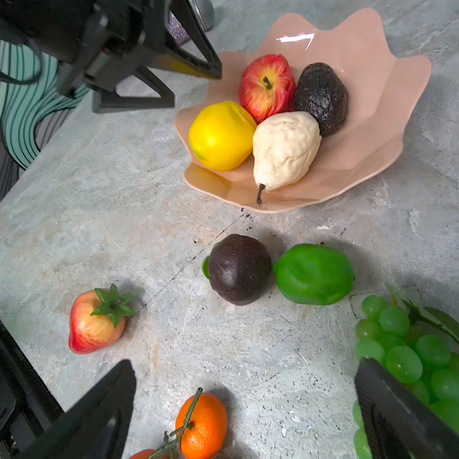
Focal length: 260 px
Prompt: In a mirror-image copy of this picture, where would the strawberry at column 96, row 321 be relative to the grapes at column 415, row 358: right or left?
[A] right [B] left
Response: A

Prompt: If the grapes at column 415, row 358 swapped spots with whatever lies at the centre of the frame, would the centre item head left or right?
[A] right [B] left
Response: A

Prompt: If this photo were rotated 180 degrees, which side would the strawberry at column 96, row 321 be on, right or left?
[A] right [B] left
Response: A

Prompt: Starting at the camera, which would the arm touch after the longer straight move, the strawberry at column 96, row 321 or the grapes at column 415, row 358?
[A] the grapes [B] the strawberry
Response: B

